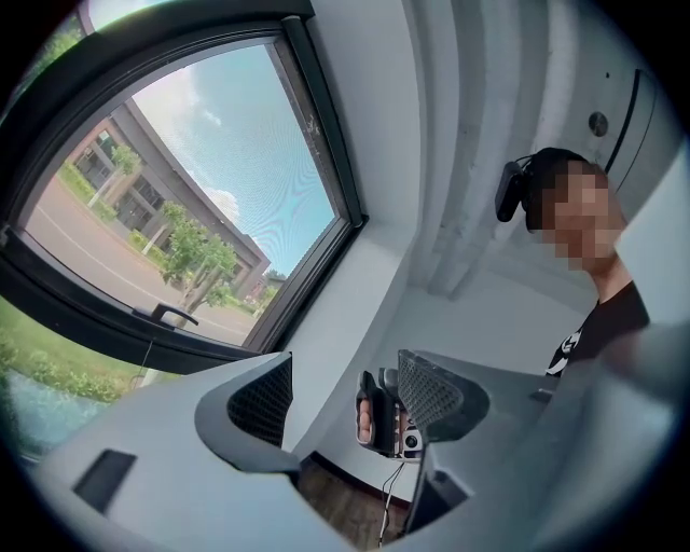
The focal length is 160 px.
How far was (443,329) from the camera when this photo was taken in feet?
4.14

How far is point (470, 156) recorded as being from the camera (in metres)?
0.44

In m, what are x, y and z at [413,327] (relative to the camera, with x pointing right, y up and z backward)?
(0.613, -0.461, -1.342)

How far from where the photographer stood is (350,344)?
0.51 m

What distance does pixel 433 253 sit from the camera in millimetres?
1021

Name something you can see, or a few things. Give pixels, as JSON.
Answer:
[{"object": "pane", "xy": [249, 162]}, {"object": "thin cord", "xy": [150, 350]}]

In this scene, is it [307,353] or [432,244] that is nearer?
[307,353]

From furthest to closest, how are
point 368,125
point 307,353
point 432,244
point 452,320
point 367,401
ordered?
point 452,320, point 432,244, point 307,353, point 368,125, point 367,401

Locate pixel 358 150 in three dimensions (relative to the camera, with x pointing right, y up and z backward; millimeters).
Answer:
(50, 425, -477)

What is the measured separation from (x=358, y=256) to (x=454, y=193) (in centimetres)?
53.2

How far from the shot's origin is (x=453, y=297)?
1.29m

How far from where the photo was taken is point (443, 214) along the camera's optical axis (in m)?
0.74

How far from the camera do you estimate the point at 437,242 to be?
3.020 ft

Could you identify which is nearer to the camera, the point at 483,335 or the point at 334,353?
the point at 334,353

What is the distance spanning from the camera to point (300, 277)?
2.071 feet

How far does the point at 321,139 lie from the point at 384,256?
18.27 inches

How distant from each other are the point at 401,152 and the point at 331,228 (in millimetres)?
406

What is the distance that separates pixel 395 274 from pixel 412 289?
104.0cm
